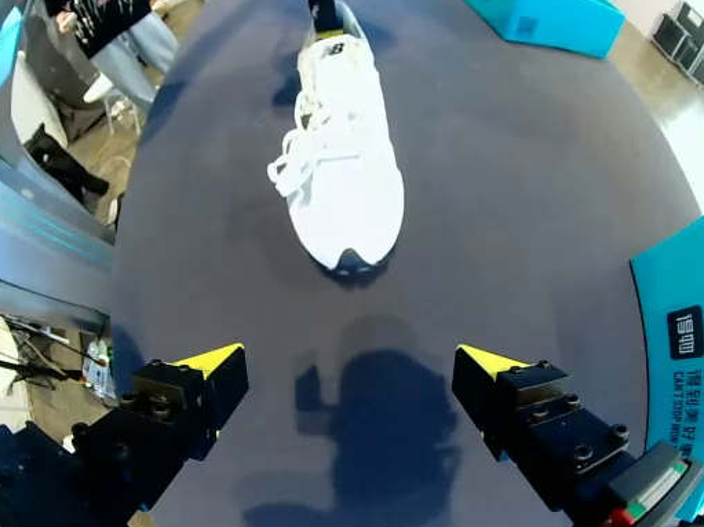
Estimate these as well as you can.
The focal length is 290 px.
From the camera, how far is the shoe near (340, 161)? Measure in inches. Roughly 8.1 in from the viewpoint.
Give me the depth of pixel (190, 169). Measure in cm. Pixel (190, 169) sits about 31.5 cm away.
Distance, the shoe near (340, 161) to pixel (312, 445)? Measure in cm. Around 24.2 cm, point to point.
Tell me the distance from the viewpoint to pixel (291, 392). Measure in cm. Roughly 23.7 cm.
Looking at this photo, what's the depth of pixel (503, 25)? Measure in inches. About 12.6 in.
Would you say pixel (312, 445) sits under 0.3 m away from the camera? Yes
